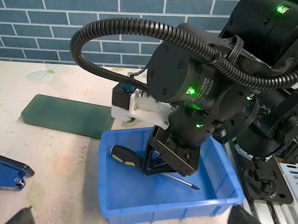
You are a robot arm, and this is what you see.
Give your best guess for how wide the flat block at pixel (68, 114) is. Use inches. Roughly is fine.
3
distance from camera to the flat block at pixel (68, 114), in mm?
425
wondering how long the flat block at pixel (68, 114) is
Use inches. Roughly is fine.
8
